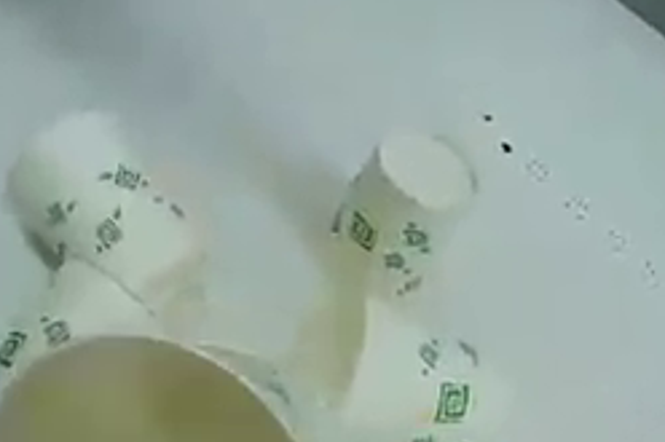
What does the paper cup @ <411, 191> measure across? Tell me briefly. About 5.6 centimetres.
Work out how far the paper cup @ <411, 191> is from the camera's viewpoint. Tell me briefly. Maybe 25.7 centimetres.
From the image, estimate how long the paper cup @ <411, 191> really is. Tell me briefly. Maybe 8.0 centimetres.
